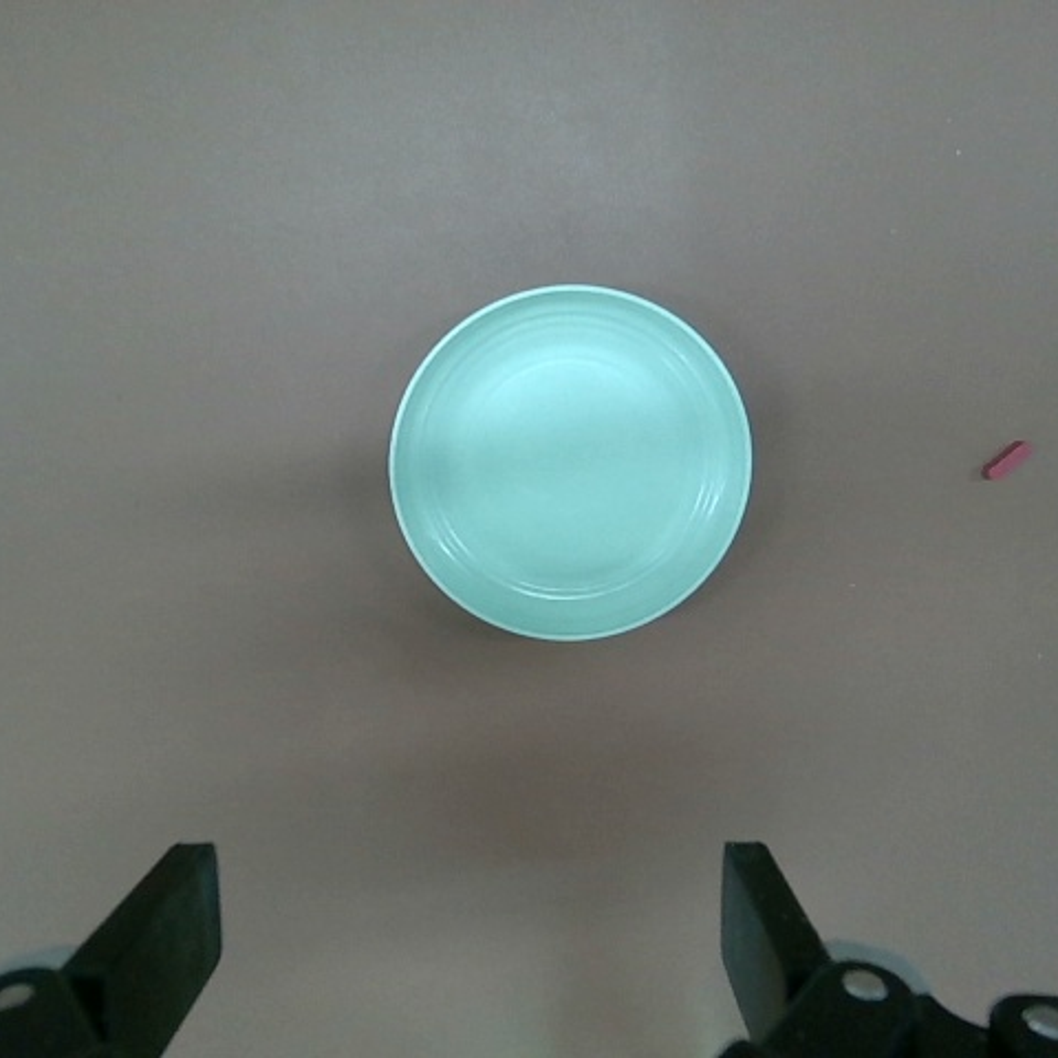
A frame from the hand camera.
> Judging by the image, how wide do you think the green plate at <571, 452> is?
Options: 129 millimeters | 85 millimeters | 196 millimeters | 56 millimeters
196 millimeters
